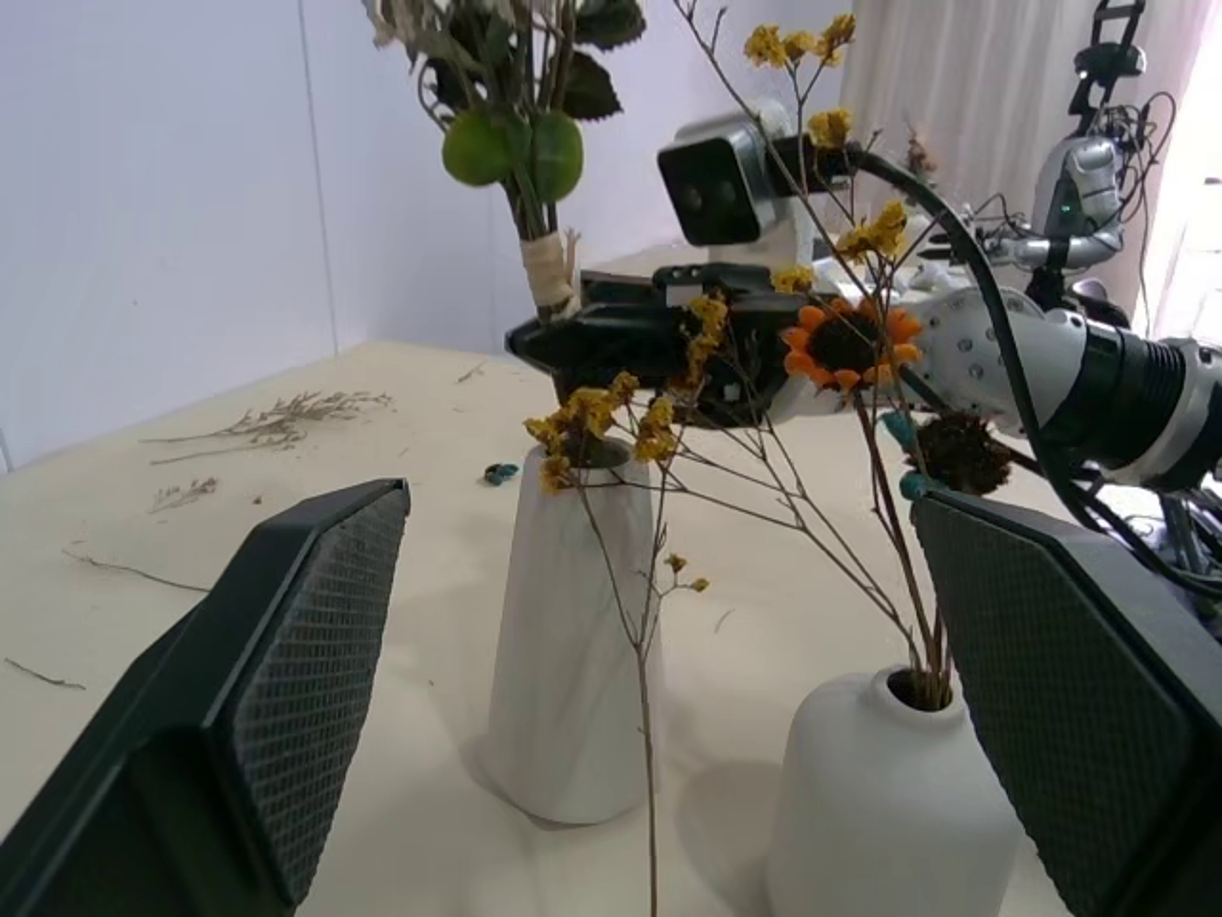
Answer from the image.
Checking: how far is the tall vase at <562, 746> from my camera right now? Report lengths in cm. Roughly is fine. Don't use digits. Twenty-eight centimetres.
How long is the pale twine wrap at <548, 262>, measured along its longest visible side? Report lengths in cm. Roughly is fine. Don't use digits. Three centimetres.
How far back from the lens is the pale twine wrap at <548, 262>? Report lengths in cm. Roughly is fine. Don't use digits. Twenty-four centimetres.
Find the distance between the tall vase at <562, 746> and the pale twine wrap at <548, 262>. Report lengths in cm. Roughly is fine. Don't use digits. Seventeen centimetres.
